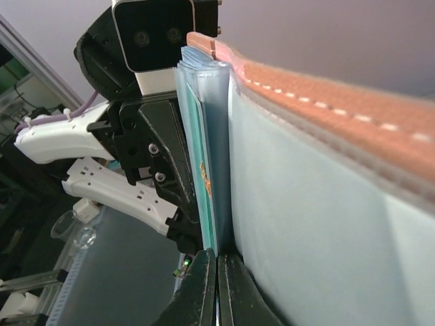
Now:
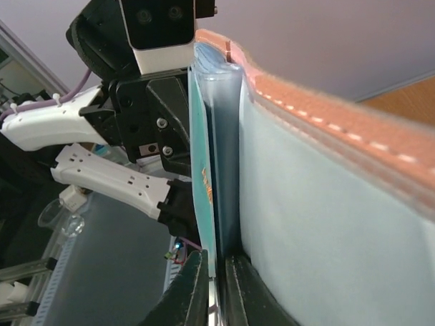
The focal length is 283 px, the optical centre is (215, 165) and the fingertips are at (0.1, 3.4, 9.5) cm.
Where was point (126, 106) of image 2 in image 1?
[129, 128]
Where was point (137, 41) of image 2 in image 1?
[134, 63]
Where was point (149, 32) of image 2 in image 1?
[147, 54]
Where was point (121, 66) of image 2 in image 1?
[126, 83]
